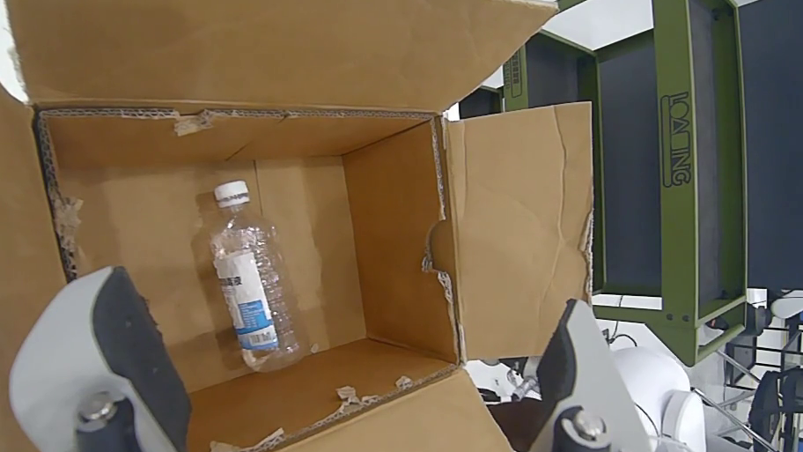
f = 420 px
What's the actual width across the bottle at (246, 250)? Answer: Close to 2.4 inches.
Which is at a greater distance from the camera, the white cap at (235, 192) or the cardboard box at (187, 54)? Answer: That's the white cap.
